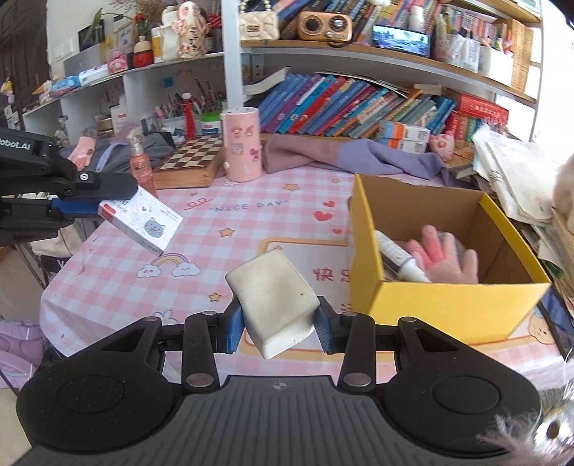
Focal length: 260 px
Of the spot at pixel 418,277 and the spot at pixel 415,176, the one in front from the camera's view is the spot at pixel 418,277.
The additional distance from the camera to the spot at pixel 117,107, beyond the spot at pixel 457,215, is 17.3 inches.
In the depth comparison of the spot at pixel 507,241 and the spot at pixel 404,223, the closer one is the spot at pixel 507,241.
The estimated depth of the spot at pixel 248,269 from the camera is 5.6 inches.
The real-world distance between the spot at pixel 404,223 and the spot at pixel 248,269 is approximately 13.9 inches.
